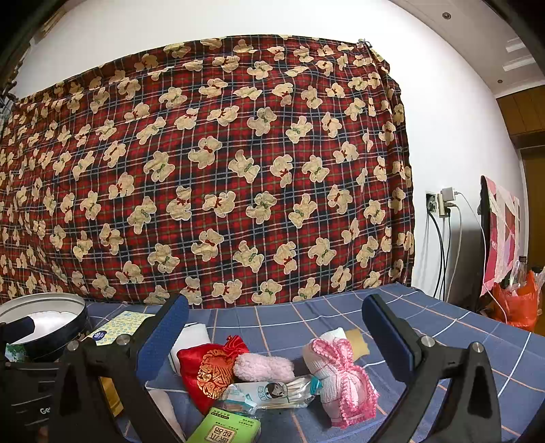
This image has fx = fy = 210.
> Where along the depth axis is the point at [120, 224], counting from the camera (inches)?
15.3in.
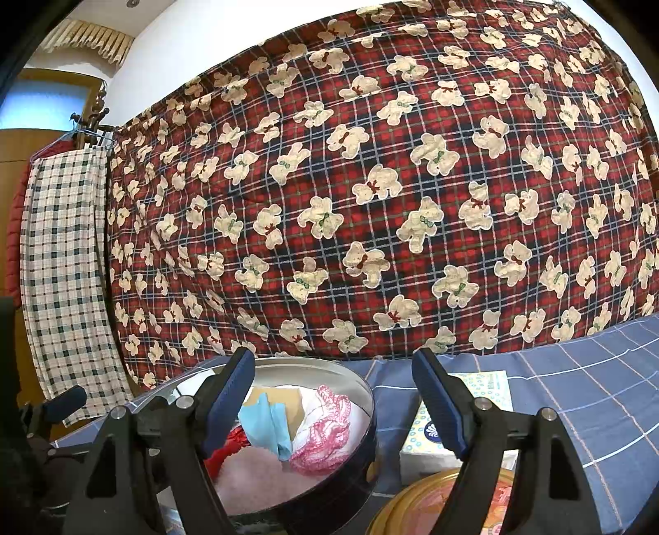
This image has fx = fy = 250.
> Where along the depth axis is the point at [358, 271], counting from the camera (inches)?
15.8in.
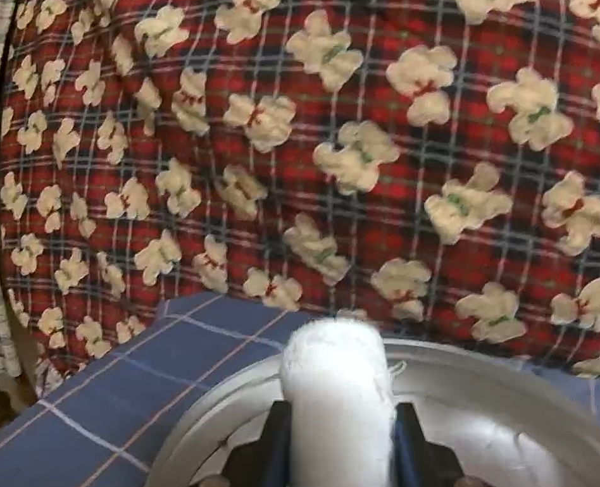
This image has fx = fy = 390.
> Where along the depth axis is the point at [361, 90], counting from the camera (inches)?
13.2in.
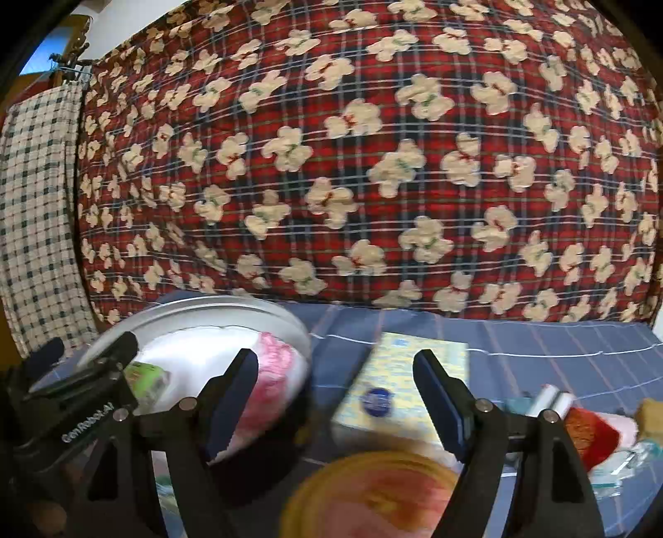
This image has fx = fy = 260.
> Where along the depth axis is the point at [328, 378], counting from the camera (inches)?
10.7in.
